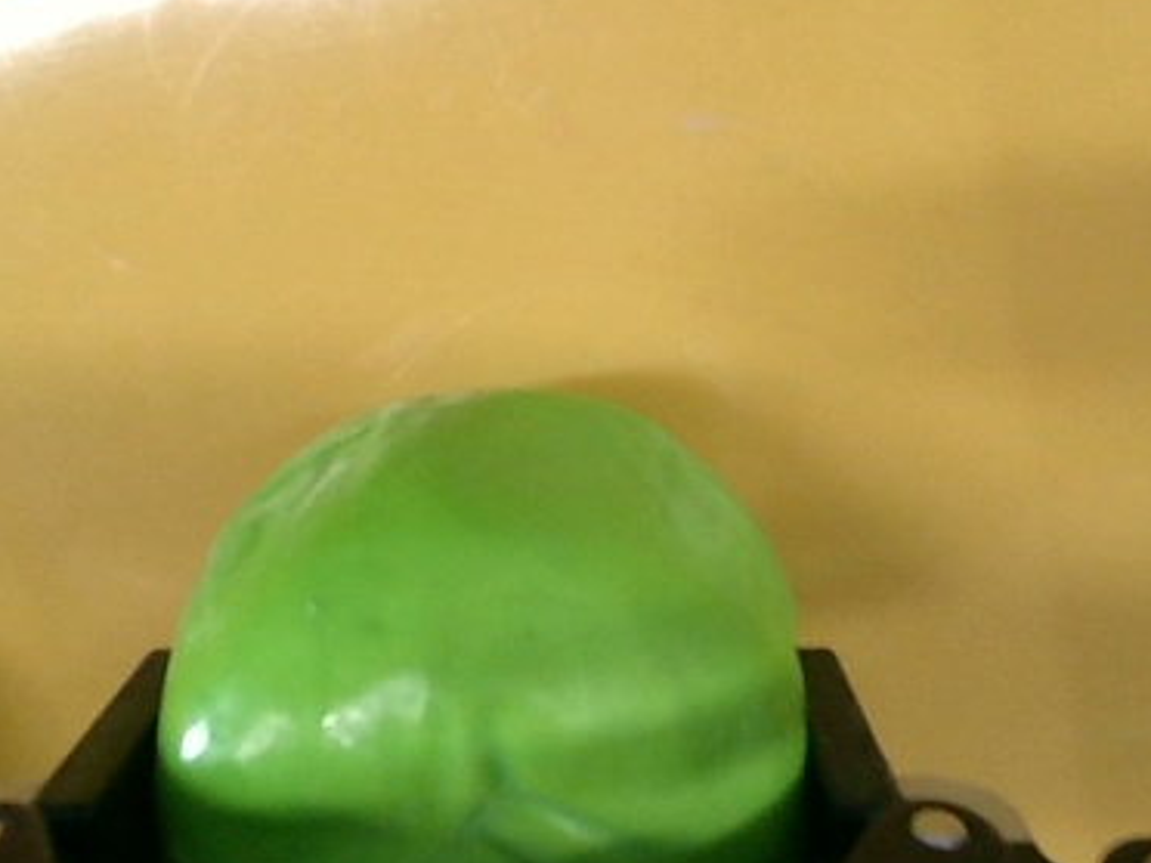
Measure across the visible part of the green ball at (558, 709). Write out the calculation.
Real size ≈ 6.8 cm
Edge pixels: (162, 709), (802, 709)
Apparent size = 802 - 162 = 640 px
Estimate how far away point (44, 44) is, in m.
0.179
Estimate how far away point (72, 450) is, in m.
0.189
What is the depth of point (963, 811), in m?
0.112
